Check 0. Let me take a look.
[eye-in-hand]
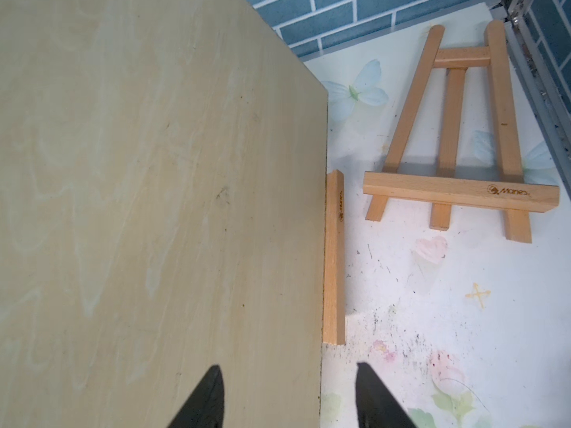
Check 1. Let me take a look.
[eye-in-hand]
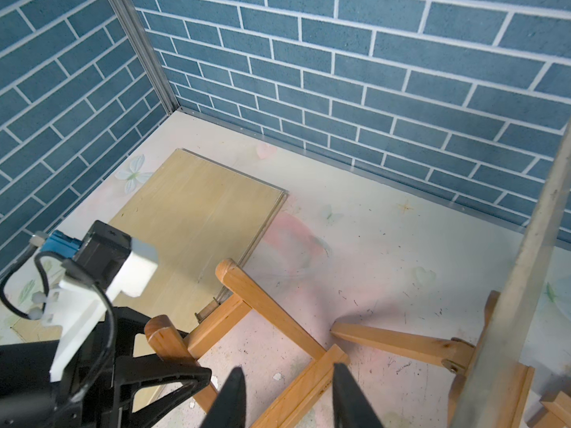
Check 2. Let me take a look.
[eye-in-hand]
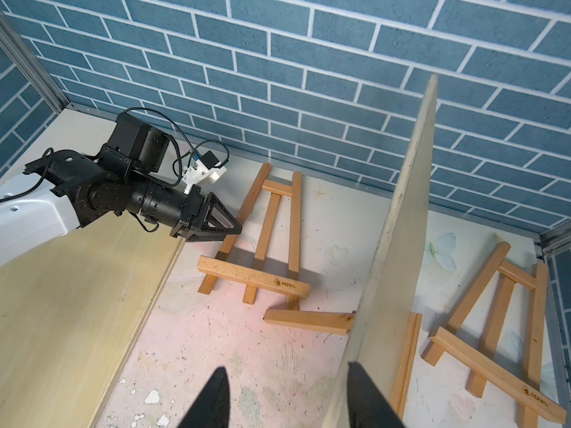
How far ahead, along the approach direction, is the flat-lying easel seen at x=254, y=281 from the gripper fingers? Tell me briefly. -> Roughly 0.301 metres ahead of the tips.
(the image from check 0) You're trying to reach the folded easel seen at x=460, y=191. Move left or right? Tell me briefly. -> I'd say right.
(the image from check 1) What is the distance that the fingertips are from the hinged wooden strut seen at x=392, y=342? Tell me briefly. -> The gap is 0.259 metres.
